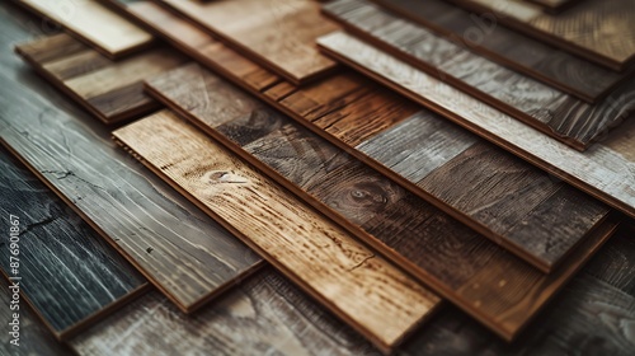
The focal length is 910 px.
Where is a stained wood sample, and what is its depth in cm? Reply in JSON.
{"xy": [372, 206], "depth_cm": 85.1}
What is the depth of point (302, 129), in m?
0.935
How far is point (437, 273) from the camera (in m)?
0.798
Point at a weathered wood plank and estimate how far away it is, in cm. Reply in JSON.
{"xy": [99, 75], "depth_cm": 102.2}
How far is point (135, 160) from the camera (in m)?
0.936
